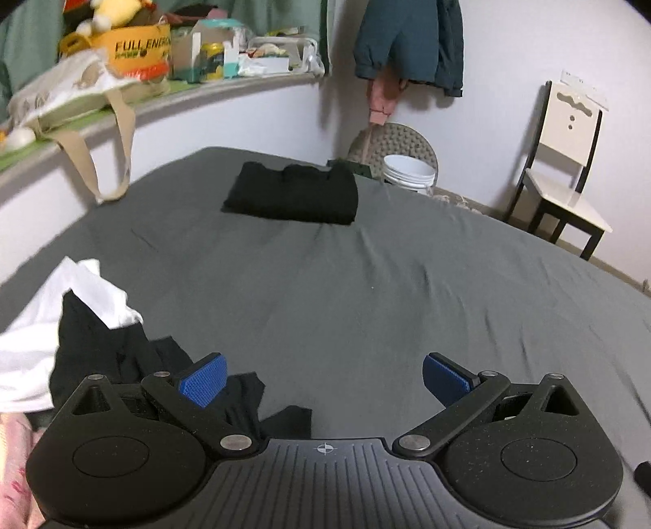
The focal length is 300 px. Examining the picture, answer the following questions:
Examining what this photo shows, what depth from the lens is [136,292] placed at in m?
0.322

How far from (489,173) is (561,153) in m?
0.451

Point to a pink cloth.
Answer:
(12, 460)

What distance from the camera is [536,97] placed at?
1.036m

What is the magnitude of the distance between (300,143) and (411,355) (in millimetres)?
1112

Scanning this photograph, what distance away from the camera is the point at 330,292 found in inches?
14.15

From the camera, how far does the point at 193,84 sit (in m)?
0.599

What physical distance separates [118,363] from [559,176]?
6.094 feet

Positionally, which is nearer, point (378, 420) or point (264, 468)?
point (264, 468)

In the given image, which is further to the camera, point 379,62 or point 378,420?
point 379,62

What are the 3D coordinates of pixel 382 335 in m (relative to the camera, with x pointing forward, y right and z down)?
(0.324, 0.063, 0.055)

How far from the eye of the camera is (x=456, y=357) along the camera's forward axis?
0.310 meters

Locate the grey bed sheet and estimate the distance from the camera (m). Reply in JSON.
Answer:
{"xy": [387, 293], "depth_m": 0.368}

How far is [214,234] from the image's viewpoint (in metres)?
0.413

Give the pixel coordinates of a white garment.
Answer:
[49, 309]

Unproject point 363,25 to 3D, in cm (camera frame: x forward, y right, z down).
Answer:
(80.6, 14.2, -94.5)

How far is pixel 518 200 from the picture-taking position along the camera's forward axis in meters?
1.413

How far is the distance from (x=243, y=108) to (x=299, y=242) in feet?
1.966

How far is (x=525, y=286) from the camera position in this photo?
0.410 m

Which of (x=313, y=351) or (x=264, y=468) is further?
(x=313, y=351)

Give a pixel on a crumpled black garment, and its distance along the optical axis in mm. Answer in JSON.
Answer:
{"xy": [110, 354], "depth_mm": 237}
